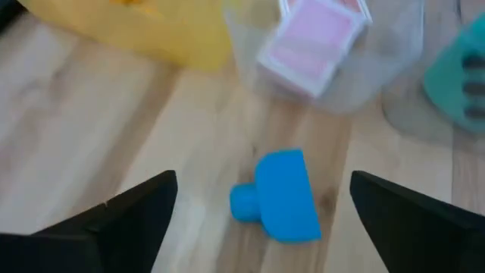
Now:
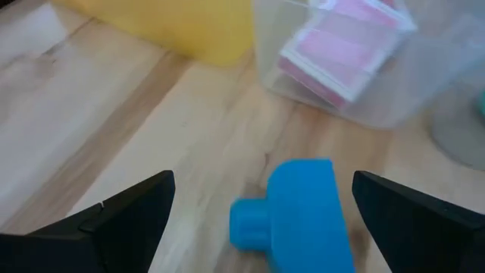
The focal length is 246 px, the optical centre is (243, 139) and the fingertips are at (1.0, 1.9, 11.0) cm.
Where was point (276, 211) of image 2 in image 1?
[263, 194]
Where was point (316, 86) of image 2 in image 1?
[289, 86]
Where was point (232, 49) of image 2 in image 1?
[216, 58]
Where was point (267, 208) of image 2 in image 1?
[256, 192]
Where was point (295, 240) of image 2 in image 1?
[277, 213]
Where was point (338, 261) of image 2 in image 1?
[307, 223]
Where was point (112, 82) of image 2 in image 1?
[119, 97]
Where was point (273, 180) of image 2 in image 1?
[260, 170]
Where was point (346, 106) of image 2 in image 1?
[315, 98]
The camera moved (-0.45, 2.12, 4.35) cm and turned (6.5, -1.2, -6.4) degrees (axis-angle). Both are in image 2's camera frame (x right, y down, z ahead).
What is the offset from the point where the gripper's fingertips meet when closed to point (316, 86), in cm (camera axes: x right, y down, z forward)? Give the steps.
Same point in image 1: (289, 86)
Lens distortion: small
With the camera's turn undone = (289, 86) rotated by (-6.5, 1.2, 6.4) degrees = (298, 120)
Disparity in y = 120 − 86 = 34 px
Pixels from centre = 120 − 139 = -19 px
Depth = (focal length × move down − pixels from centre × move ahead) / disparity = (246 × 2.12 − (-19) × 4.35) / 34 = (521.52 − (-82.65)) / 34 = 604.17 / 34 = 17.8 cm
Right of the camera = (x − centre x) × depth / focal length = (316 − 243) × 17.8 / 246 = 5.3 cm
Down from the camera = (y − centre y) × depth / focal length = (86 − 139) × 17.8 / 246 = -3.8 cm
Offset = (right, down, depth) − fingertips = (5.3, -3.8, 17.8) − (1.0, 1.9, 11.0) = (4.3, -5.7, 6.8) cm
If I closed now, would that point be between the fingertips? no
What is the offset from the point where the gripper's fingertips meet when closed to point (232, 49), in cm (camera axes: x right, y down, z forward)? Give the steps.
Same point in image 1: (216, 58)
Lens distortion: small
With the camera's turn undone = (216, 58) rotated by (-6.5, 1.2, 6.4) degrees = (229, 86)
Disparity in y = 86 − 49 = 37 px
Pixels from centre = 86 − 139 = -53 px
Depth = (focal length × move down − pixels from centre × move ahead) / disparity = (246 × 2.12 − (-53) × 4.35) / 37 = (521.52 − (-230.55)) / 37 = 752.07 / 37 = 20.3 cm
Right of the camera = (x − centre x) × depth / focal length = (232 − 243) × 20.3 / 246 = -0.9 cm
Down from the camera = (y − centre y) × depth / focal length = (49 − 139) × 20.3 / 246 = -7.4 cm
Offset = (right, down, depth) − fingertips = (-0.9, -7.4, 20.3) − (1.0, 1.9, 11.0) = (-1.9, -9.3, 9.3) cm
If I closed now, would that point be between the fingertips? no
